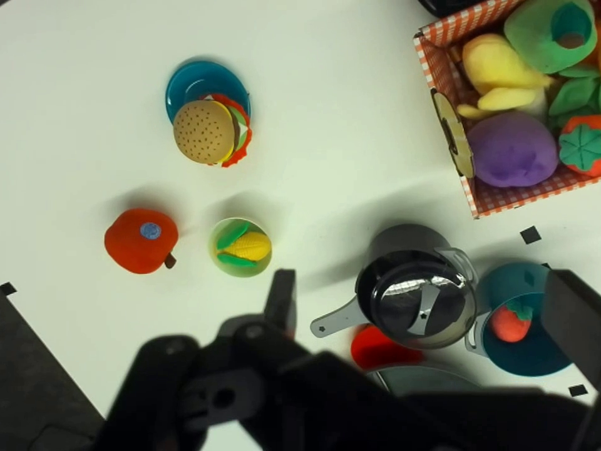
Operator: Any black pot in view?
Robot: yes
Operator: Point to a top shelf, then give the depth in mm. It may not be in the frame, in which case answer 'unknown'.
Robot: unknown
Operator: Depth reading at the spot at (209, 47)? Roughly is fine. Use a full sentence.
Robot: Along the camera's viewing axis, the spot at (209, 47) is 516mm out.
Operator: Find the blue pot and give the pixel. It may not be in the frame, in which case answer 'unknown'.
Robot: (528, 353)
Operator: What is the depth separation between the spot at (596, 413) and the spot at (273, 299), the farther of the two? Roughly is fine. Use a full sentence.
Robot: How much farther the spot at (273, 299) is than the spot at (596, 413) from the camera: 59mm.
